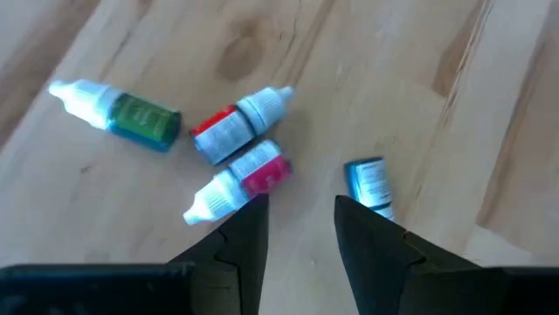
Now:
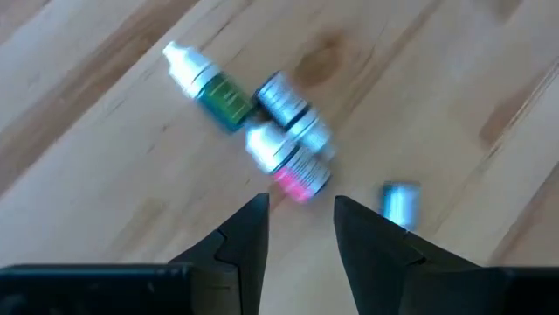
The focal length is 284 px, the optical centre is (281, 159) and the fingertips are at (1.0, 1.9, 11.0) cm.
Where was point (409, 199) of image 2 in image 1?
[376, 170]
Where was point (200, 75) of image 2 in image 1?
[99, 103]
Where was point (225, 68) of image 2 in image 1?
[134, 89]
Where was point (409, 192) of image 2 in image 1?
[375, 163]
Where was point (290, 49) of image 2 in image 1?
[205, 49]
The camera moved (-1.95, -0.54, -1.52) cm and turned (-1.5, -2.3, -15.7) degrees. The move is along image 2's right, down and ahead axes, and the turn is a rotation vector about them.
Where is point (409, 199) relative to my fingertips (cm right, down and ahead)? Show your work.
Same point in image 1: (376, 170)
Lens distortion: small
Corrected for the turn = (376, 170) rotated by (1.5, 2.3, 15.7) degrees = (383, 190)
Parallax in x = 383 - 409 = -26 px
Pixels from centre = 383 - 281 = 102 px
Depth = (focal length * move right - pixels from centre * move ahead) / parallax = (284 * (-1.95) - 102 * (-1.52)) / (-26) = (-553.8 - (-155.04)) / (-26) = -398.76 / (-26) = 15.3 cm
Right of the camera = (x - centre x) * depth / focal length = (409 - 281) * 15.3 / 284 = 6.9 cm
Down from the camera = (y - centre y) * depth / focal length = (199 - 159) * 15.3 / 284 = 2.2 cm
Offset = (right, down, depth) - fingertips = (6.9, 2.2, 15.3) - (1.0, 1.9, 11.0) = (5.9, 0.3, 4.3) cm
Is that point where the fingertips would close? no
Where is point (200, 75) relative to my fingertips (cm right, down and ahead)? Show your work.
Same point in image 1: (99, 103)
Lens distortion: small
Corrected for the turn = (99, 103) rotated by (1.5, 2.3, 15.7) degrees = (136, 52)
Parallax in x = 136 - 200 = -64 px
Pixels from centre = 136 - 281 = -145 px
Depth = (focal length * move right - pixels from centre * move ahead) / parallax = (284 * (-1.95) - (-145) * (-1.52)) / (-64) = (-553.8 - 220.4) / (-64) = -774.2 / (-64) = 12.1 cm
Right of the camera = (x - centre x) * depth / focal length = (200 - 281) * 12.1 / 284 = -3.5 cm
Down from the camera = (y - centre y) * depth / focal length = (75 - 159) * 12.1 / 284 = -3.6 cm
Offset = (right, down, depth) - fingertips = (-3.5, -3.6, 12.1) - (1.0, 1.9, 11.0) = (-4.5, -5.5, 1.1) cm
Is that point where the fingertips would close? no
